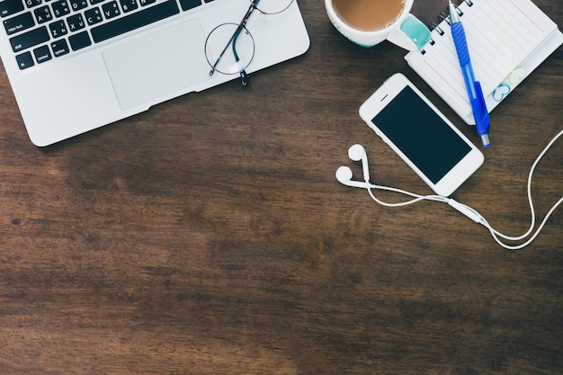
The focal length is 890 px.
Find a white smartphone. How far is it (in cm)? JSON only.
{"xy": [421, 135], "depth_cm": 89.7}
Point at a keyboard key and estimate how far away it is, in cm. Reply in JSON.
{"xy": [29, 39], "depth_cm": 88.9}
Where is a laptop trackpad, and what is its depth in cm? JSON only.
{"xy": [157, 64], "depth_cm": 90.1}
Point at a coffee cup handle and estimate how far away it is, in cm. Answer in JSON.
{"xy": [410, 34], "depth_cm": 83.3}
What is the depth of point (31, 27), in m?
0.888
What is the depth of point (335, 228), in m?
0.908
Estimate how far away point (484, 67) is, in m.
0.888
